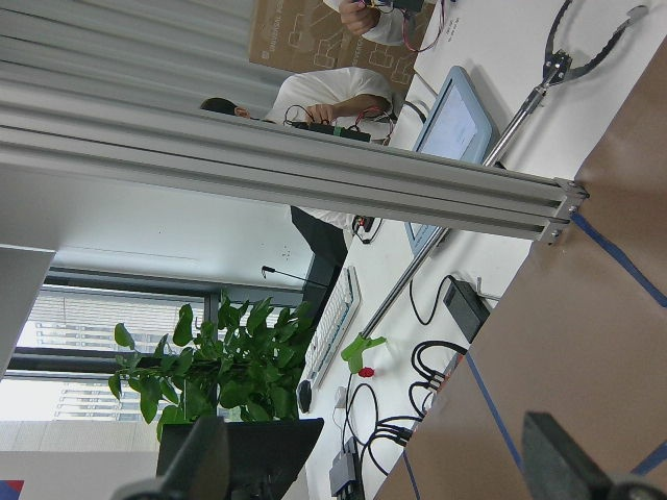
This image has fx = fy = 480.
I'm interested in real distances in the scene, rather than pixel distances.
As the crow flies, pixel x=448, y=101 to pixel x=161, y=67 is 2.719 meters.
The distance from the camera to pixel x=161, y=67 exceeds that to pixel x=245, y=480 by 2.002 meters.
The vector from pixel x=229, y=31 to pixel x=332, y=405 has a length of 2.530 meters.
Between pixel x=348, y=147 and pixel x=229, y=31, the one closer to the camera is pixel x=348, y=147.
In this image, pixel x=332, y=405 is behind pixel x=38, y=99 by roughly 1.016 meters.
